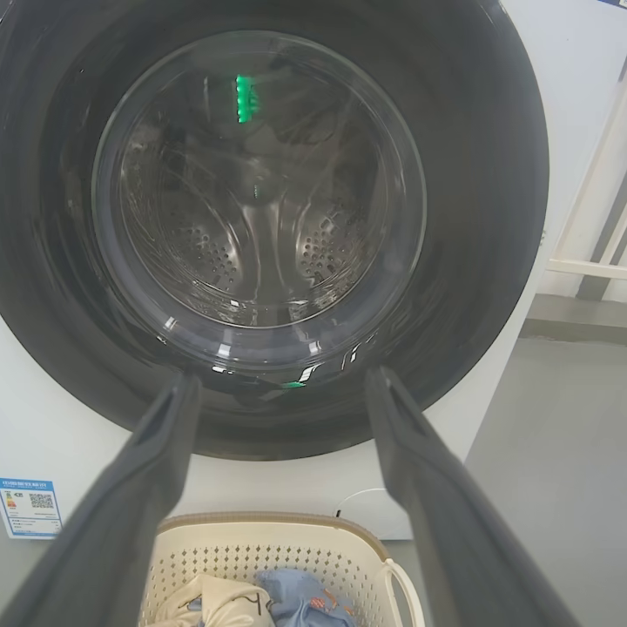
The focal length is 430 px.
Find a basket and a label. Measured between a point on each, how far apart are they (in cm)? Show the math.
Basket: pixel (223, 545), depth ~ 48.2 cm
Label: pixel (30, 503), depth ~ 50.7 cm
Gap in the image plane ~ 24.0 cm
Depth gap = 50.7 - 48.2 = 2.5 cm
Distance = sqrt(gap in the image plane**2 + depth gap**2) = sqrt(24.0**2 + 2.5**2) = 24.1 cm
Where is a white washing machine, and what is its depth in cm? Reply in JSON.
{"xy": [246, 192], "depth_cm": 39.8}
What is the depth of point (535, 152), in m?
0.321
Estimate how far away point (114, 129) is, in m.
0.336
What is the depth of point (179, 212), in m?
0.400
